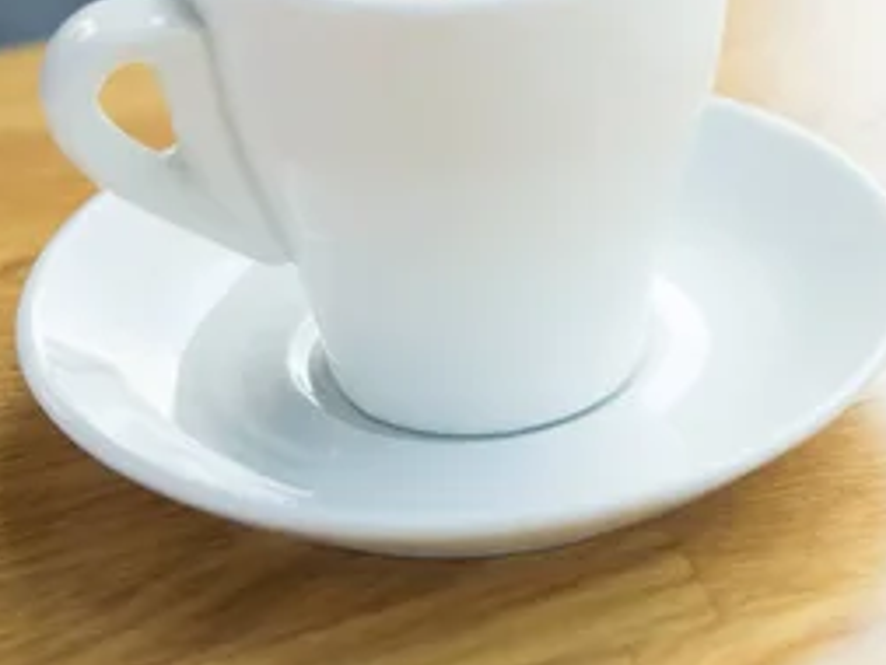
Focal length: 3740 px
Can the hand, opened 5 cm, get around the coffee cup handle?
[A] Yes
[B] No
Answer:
A
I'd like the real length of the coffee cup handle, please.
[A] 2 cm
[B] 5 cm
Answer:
B
